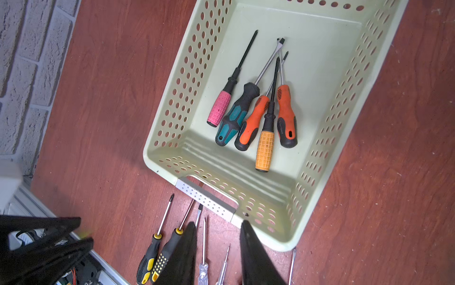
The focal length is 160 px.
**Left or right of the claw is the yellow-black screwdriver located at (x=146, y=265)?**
Left, judging by the image.

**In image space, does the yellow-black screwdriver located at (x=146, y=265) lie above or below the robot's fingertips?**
The yellow-black screwdriver located at (x=146, y=265) appears below the robot's fingertips in the camera image.

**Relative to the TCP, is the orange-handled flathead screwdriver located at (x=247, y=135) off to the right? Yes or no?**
yes

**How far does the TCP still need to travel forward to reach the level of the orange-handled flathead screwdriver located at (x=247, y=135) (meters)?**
Around 0.150 meters forward.

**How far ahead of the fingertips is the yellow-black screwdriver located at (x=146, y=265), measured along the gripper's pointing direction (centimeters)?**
About 10.0 centimeters, forward only.

